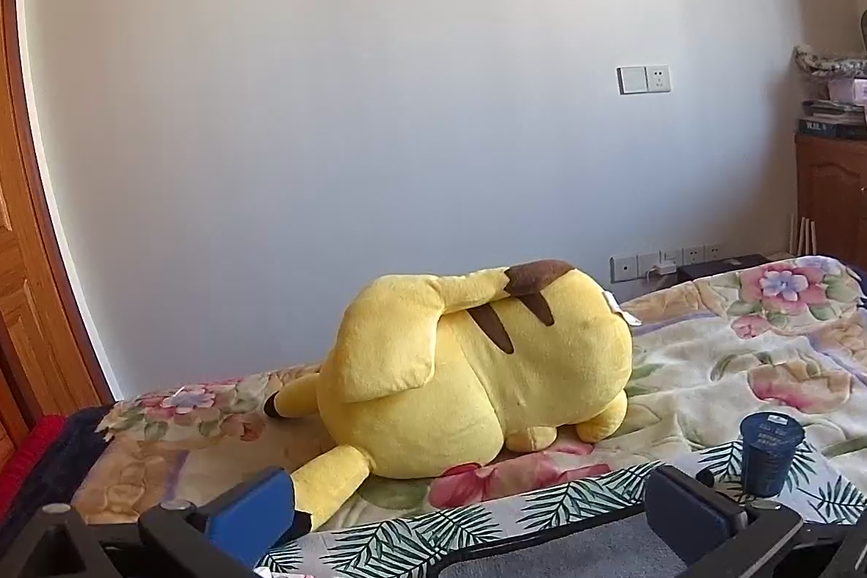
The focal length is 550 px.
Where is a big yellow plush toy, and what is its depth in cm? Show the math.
Pixel: (476, 380)
Opposite edges: (422, 274), (479, 464)
Size in pixels = sqrt((479 - 422)**2 + (464 - 274)**2) = 198 px
True size ~ 22.9 cm
Distance from the camera = focal length * true size / size in pixels = 550 * 22.9 / 198 = 63.6 cm
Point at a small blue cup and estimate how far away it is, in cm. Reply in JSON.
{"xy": [771, 453], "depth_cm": 45.5}
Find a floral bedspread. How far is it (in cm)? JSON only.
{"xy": [799, 350], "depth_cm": 74.4}
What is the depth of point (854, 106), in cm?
126.9
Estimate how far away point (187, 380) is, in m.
1.669
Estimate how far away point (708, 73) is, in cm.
145.9
